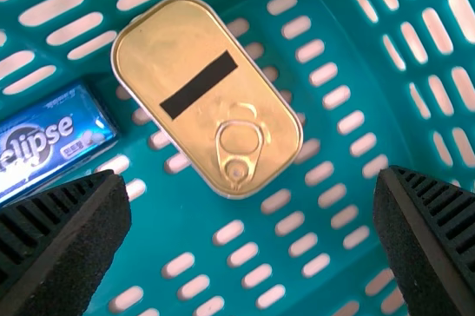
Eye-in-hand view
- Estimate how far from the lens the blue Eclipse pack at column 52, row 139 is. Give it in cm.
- 17.8 cm
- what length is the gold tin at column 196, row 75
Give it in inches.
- 4.0 in
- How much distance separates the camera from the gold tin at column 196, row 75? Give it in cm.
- 16.6 cm
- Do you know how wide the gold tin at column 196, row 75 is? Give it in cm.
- 5.5 cm
